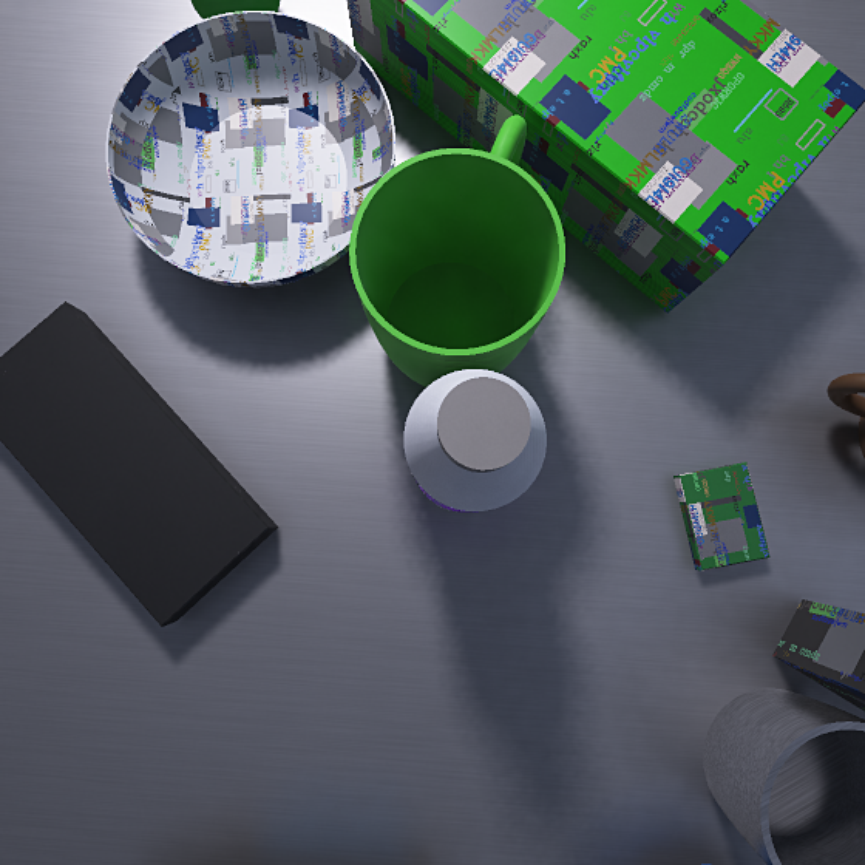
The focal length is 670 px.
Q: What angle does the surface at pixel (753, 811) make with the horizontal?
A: 90°
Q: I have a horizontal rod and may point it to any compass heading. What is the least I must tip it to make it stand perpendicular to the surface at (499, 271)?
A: 7°
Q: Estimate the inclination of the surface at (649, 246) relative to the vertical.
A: 0°
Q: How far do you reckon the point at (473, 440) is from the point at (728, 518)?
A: 20 centimetres
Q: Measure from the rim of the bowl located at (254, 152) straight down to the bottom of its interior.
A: 4 centimetres
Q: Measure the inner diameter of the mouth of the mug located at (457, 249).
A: 8 centimetres
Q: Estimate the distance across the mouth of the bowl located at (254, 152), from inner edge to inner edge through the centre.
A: 15 centimetres
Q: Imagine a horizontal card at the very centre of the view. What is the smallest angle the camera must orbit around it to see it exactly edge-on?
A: 83°
